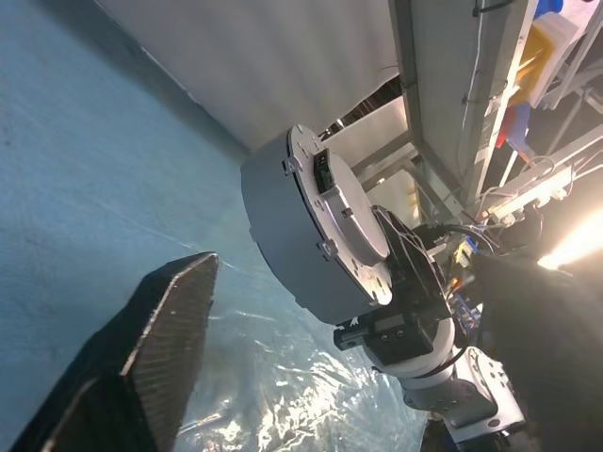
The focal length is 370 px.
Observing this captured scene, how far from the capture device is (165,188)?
1.132 feet

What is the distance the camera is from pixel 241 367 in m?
0.271

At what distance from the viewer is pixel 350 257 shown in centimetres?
14.3

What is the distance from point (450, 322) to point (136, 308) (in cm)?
22.0

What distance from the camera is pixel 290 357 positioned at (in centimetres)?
35.6

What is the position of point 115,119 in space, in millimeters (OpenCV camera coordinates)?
(-174, -102, 343)

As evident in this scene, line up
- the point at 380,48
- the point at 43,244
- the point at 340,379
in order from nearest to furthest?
the point at 43,244
the point at 340,379
the point at 380,48

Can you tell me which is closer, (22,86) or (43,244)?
(43,244)

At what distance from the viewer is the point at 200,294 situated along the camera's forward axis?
3.58 inches

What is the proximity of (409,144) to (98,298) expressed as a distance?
1.005 m

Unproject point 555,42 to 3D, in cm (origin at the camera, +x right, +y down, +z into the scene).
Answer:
(38.3, -28.2, 55.6)

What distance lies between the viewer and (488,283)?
9.1cm

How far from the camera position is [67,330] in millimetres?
166

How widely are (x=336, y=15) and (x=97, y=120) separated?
0.545 meters

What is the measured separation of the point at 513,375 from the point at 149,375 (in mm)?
73

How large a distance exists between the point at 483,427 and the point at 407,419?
0.290 m

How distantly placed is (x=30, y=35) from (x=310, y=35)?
0.516 metres

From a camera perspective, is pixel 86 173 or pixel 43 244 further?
pixel 86 173

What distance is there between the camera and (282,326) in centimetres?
38.2

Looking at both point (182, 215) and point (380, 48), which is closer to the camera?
point (182, 215)

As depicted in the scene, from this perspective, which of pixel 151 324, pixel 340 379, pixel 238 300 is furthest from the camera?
pixel 340 379

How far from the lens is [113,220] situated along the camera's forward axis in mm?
246

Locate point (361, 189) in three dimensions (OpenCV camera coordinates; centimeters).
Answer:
(3.1, -2.0, 19.5)
